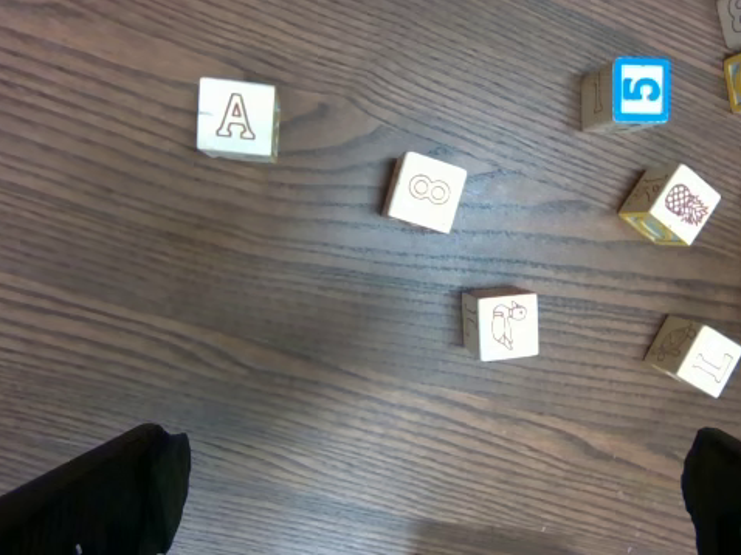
Q1. For my lab report, what is the width of the white-faced cube at pixel (239, 104)? Use a full sentence.
A1. The physical width of the white-faced cube at pixel (239, 104) comes out to 3.2 centimeters.

Q2. What is the distance between the camera and the white-faced cube at pixel (239, 104)? Use a full sentence.
A2. The white-faced cube at pixel (239, 104) appears at a camera distance of 20.8 centimeters.

